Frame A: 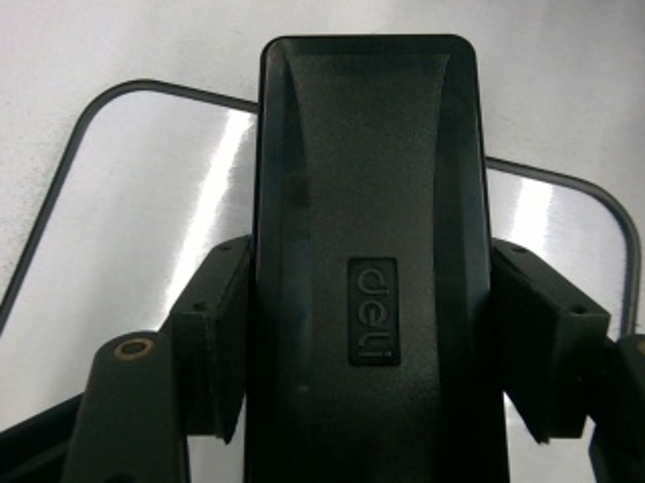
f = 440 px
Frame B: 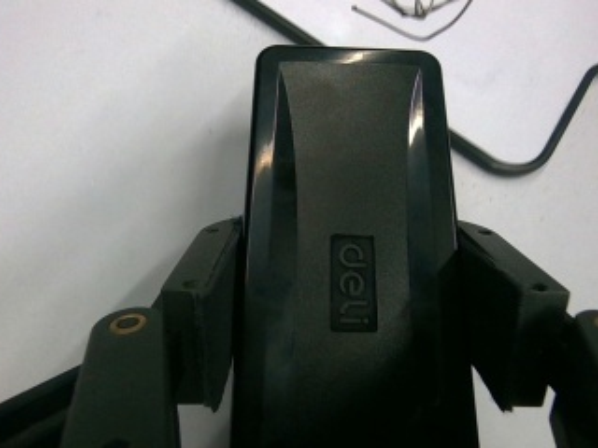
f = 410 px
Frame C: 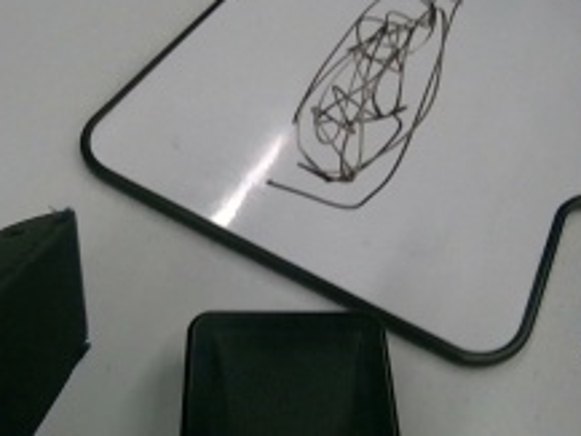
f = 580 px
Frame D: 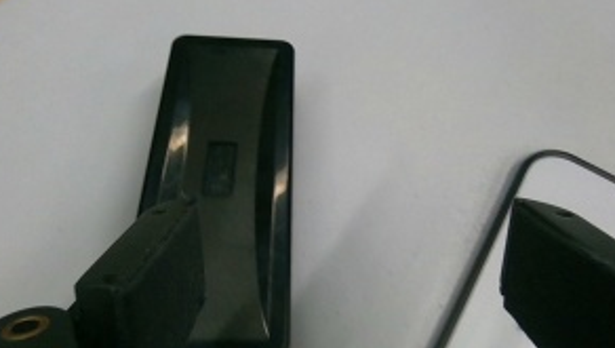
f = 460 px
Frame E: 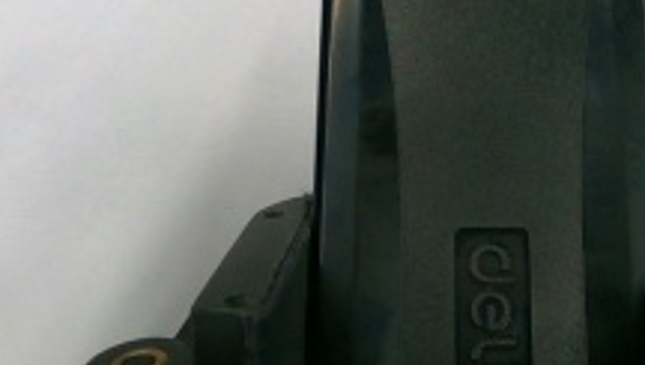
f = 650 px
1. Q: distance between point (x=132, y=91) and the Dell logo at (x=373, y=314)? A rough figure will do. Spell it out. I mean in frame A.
Eleven centimetres
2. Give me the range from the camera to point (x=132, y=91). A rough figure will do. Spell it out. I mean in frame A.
Fourteen centimetres
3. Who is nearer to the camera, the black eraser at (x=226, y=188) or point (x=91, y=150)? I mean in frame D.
The black eraser at (x=226, y=188)
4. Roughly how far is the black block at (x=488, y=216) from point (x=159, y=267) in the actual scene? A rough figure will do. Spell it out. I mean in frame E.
Twelve centimetres
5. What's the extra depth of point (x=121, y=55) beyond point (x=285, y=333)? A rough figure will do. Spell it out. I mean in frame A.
Six centimetres
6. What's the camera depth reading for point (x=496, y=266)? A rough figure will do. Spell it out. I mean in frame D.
Seventeen centimetres
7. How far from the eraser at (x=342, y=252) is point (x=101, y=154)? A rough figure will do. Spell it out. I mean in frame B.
Ten centimetres
